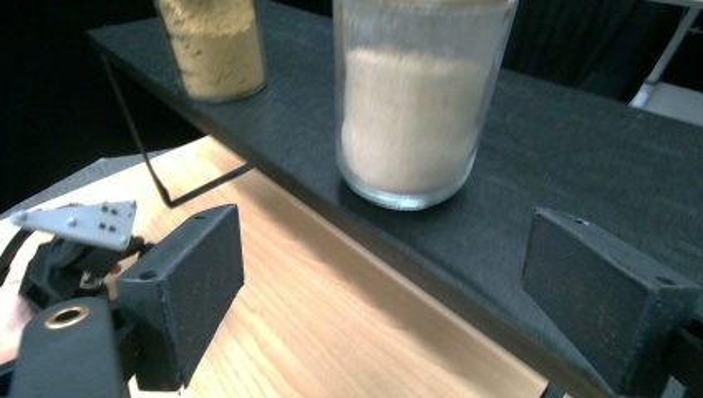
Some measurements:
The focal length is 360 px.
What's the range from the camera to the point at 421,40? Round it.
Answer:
Roughly 5 inches from the viewpoint.
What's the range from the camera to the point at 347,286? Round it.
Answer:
Roughly 15 inches from the viewpoint.
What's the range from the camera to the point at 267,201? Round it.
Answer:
Roughly 19 inches from the viewpoint.
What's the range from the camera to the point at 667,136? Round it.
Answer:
Roughly 10 inches from the viewpoint.
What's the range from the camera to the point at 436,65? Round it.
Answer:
Roughly 6 inches from the viewpoint.
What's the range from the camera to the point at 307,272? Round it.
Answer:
Roughly 15 inches from the viewpoint.
